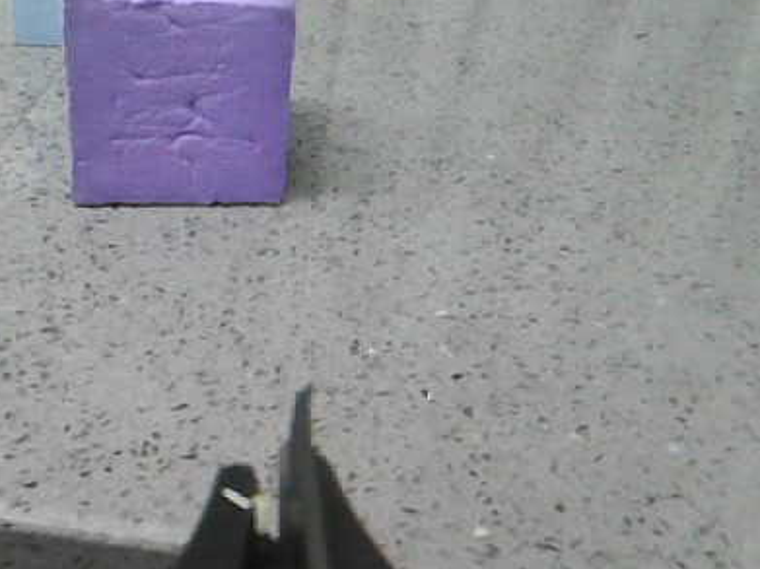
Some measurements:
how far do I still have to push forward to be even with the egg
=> Not in this picture
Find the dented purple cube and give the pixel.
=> (183,66)
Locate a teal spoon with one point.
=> Not visible
